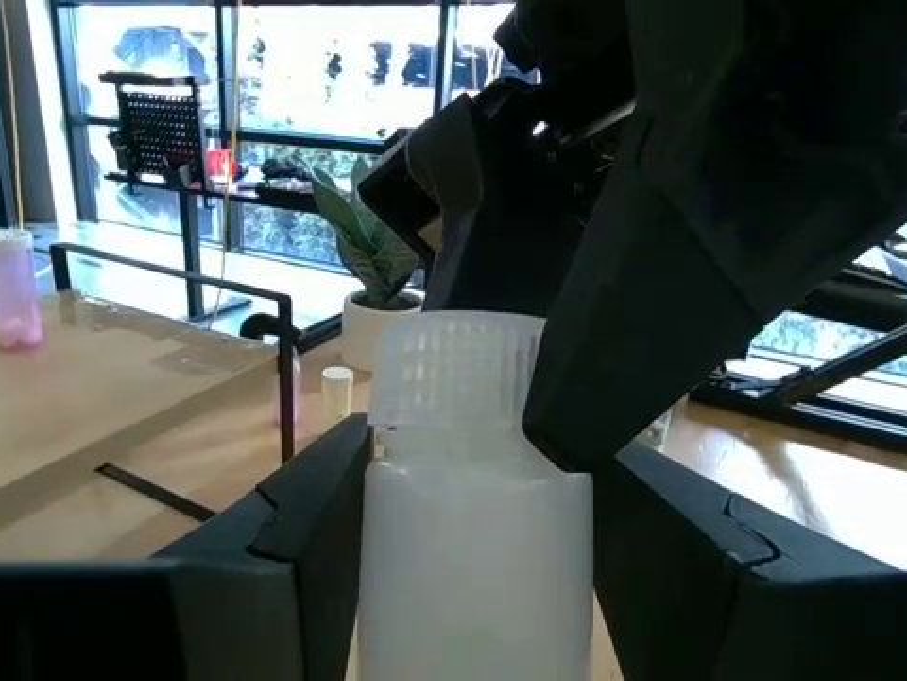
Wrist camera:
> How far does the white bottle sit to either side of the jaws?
0.3 centimetres left.
